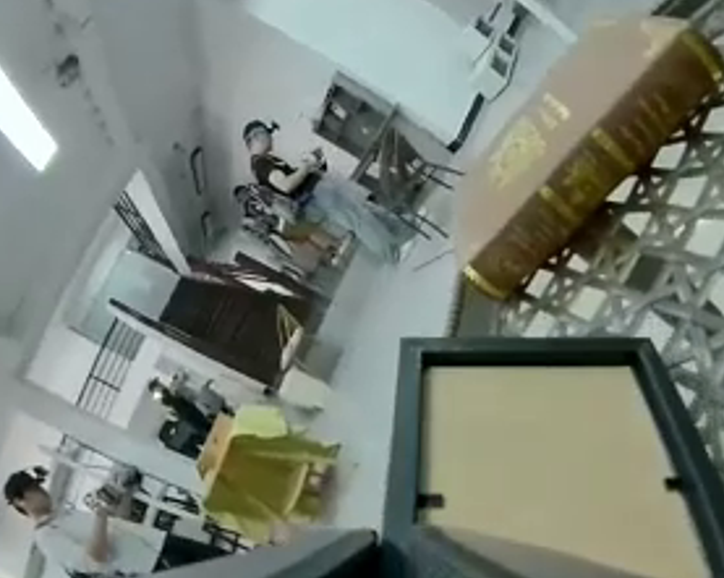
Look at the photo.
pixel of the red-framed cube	not found
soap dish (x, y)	soap dish not found
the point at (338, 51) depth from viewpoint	3.15 metres
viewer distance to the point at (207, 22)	3.21 metres
